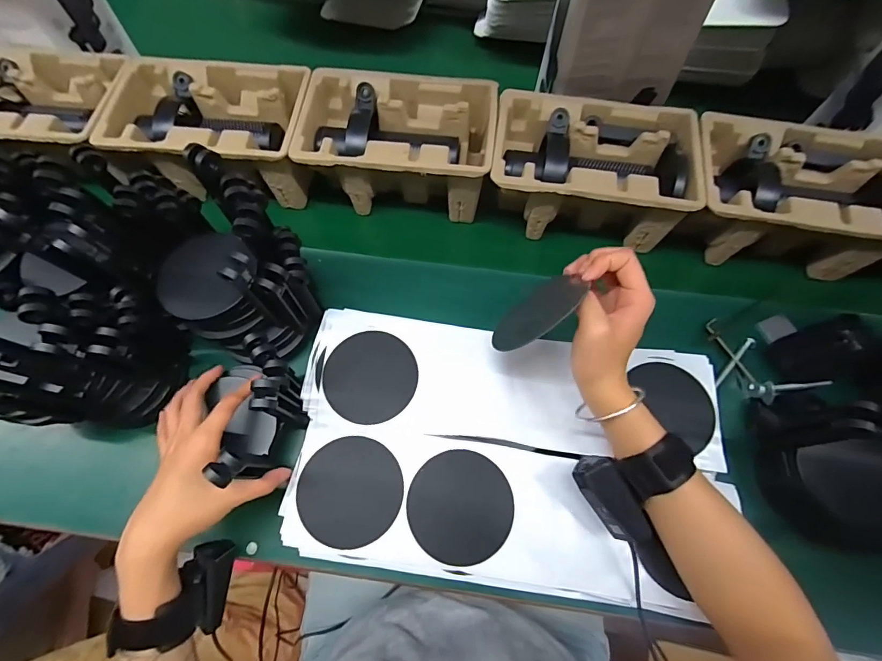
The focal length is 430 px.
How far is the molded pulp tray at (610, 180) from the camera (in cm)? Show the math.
Endpoints: (489, 172), (703, 172)
Physical size ~ 25.9 cm
Size in pixels = 703 - 489 = 214 px
Depth = focal length * physical size / size in pixels = 430 * 25.9 / 214 = 52.0 cm
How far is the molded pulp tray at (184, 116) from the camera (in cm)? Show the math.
Endpoints: (95, 124), (291, 137)
Physical size ~ 25.0 cm
Size in pixels = sqrt((291 - 95)**2 + (137 - 124)**2) = 196 px
Depth = focal length * physical size / size in pixels = 430 * 25.0 / 196 = 54.8 cm
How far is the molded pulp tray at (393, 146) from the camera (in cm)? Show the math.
Endpoints: (288, 148), (493, 147)
Physical size ~ 25.8 cm
Size in pixels = sqrt((493 - 288)**2 + (148 - 147)**2) = 205 px
Depth = focal length * physical size / size in pixels = 430 * 25.8 / 205 = 54.1 cm
